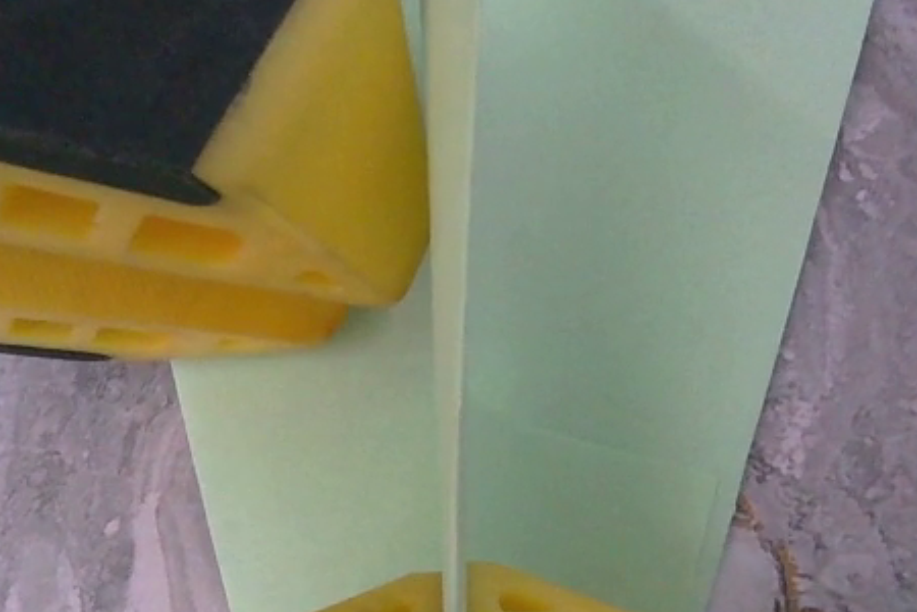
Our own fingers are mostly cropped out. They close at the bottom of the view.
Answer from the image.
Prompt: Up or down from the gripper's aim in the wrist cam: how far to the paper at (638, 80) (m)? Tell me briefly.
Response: 0.049 m up relative to the gripper axis.

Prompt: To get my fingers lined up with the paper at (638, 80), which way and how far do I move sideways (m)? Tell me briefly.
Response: 0.031 m right or so.

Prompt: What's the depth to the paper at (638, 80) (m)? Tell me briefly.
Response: It's roughly 0.132 m from the lens.

